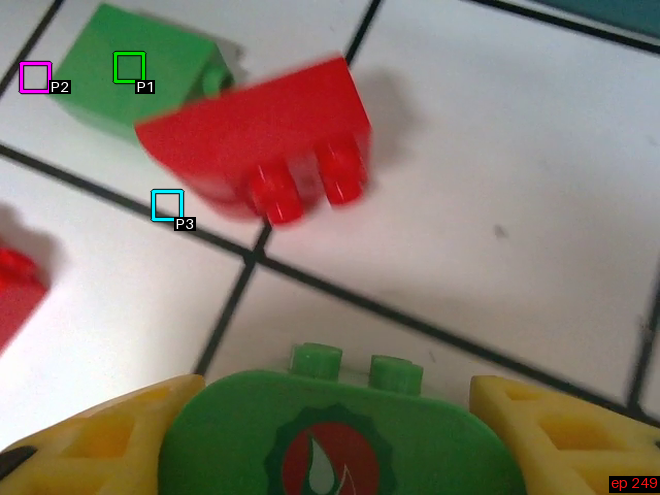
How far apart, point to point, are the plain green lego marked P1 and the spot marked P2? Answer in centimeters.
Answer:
about 4.5 cm
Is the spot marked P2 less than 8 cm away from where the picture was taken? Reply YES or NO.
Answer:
NO
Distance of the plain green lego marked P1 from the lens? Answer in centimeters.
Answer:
about 10.9 cm
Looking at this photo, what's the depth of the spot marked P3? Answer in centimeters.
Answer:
about 11.5 cm
